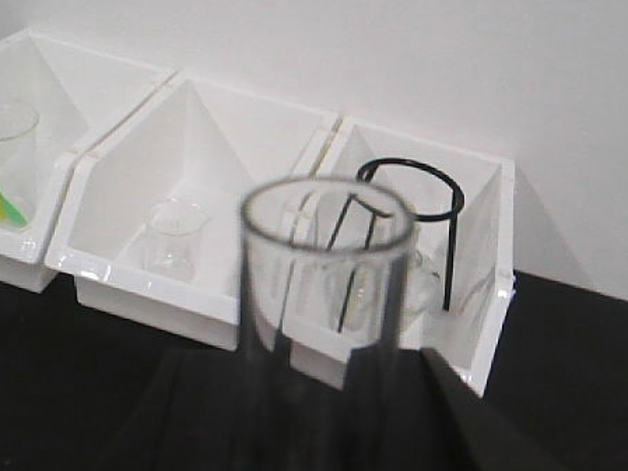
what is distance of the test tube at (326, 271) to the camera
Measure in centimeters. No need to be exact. approximately 10 centimeters
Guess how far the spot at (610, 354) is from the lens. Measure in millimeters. approximately 605 millimeters
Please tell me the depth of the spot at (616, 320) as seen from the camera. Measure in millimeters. approximately 644 millimeters
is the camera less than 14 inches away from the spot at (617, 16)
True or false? false
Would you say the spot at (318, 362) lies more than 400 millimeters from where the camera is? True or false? false
